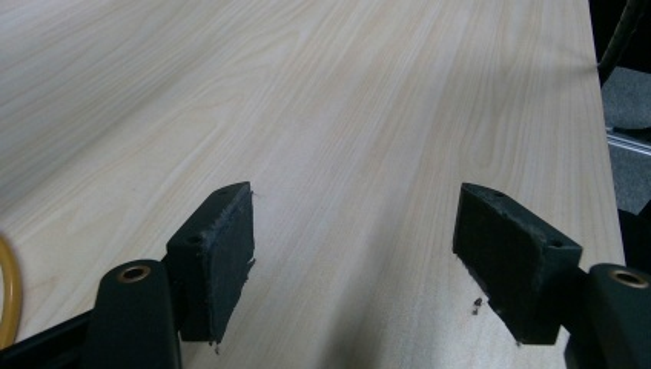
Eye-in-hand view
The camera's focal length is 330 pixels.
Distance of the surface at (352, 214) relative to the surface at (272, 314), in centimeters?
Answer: 6.1 centimeters
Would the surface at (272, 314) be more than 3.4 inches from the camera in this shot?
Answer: Yes
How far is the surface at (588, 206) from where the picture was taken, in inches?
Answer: 6.9 inches
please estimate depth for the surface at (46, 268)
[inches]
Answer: 5.8 inches
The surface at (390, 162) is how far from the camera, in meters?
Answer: 0.191 meters
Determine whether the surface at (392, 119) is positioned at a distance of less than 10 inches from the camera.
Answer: Yes
